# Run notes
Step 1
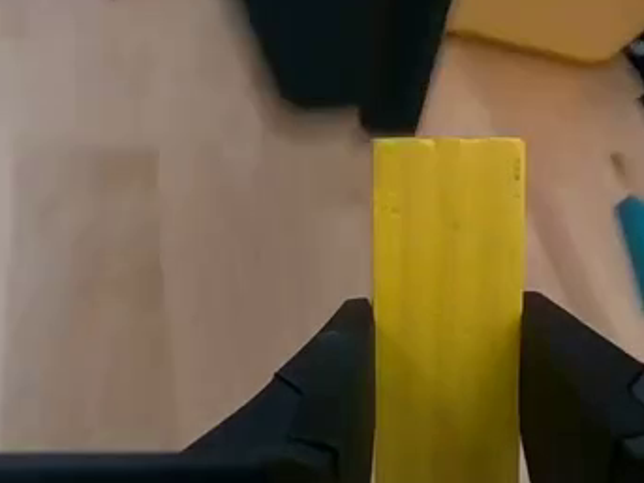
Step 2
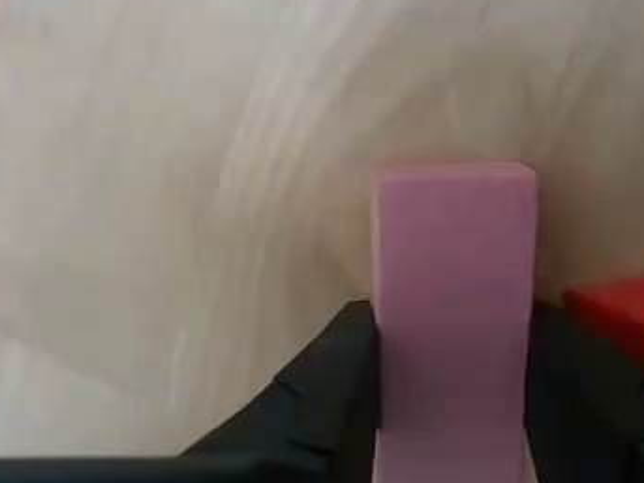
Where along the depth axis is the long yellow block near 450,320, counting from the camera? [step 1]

9.3 cm

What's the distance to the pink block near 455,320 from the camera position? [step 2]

8.8 cm

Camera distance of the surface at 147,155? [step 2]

10.7 cm

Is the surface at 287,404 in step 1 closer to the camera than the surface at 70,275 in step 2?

yes

